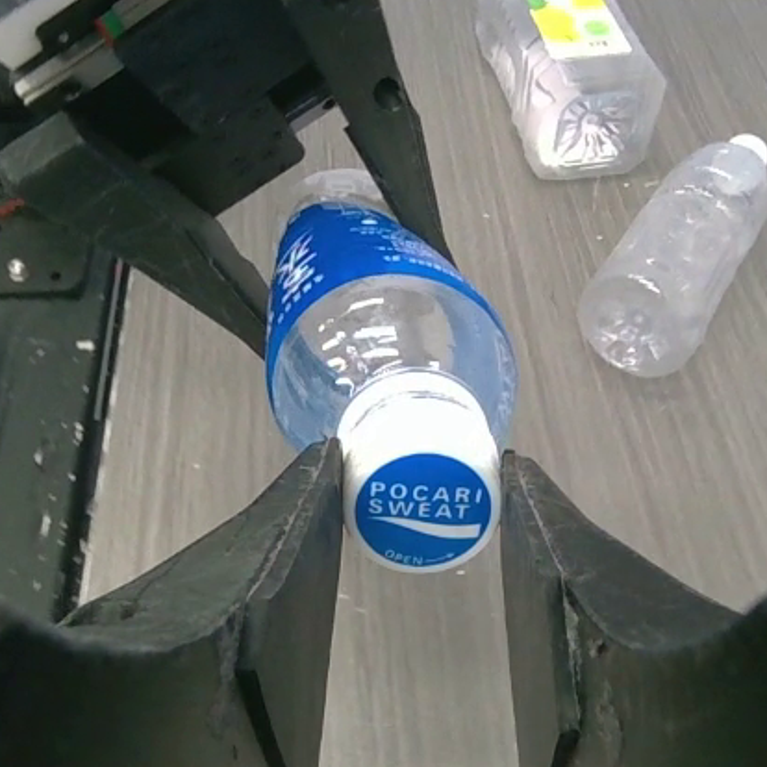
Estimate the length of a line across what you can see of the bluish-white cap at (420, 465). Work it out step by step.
Actual size ~ 3.8 cm
Edges: (412, 370), (430, 571)
Size in the image = sqrt((430 - 412)**2 + (571 - 370)**2) = 202 px
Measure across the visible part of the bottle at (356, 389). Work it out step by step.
Actual size ~ 5.6 cm
Edges: (286, 438), (486, 301)
Size in the image = sqrt((486 - 286)**2 + (438 - 301)**2) = 242 px
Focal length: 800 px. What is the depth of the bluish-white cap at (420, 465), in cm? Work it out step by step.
Distance = focal length * actual size / size in the image = 800 * 3.8 / 202 = 15.0 cm
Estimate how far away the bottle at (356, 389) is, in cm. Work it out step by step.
Distance = focal length * actual size / size in the image = 800 * 5.6 / 242 = 18.5 cm
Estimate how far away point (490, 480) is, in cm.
14.1
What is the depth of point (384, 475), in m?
0.138
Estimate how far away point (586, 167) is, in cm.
52.3
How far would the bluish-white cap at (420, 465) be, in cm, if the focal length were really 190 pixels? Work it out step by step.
Distance = focal length * actual size / size in the image = 190 * 3.8 / 202 = 3.6 cm
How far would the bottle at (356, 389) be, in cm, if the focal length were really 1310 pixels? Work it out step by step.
Distance = focal length * actual size / size in the image = 1310 * 5.6 / 242 = 30.3 cm
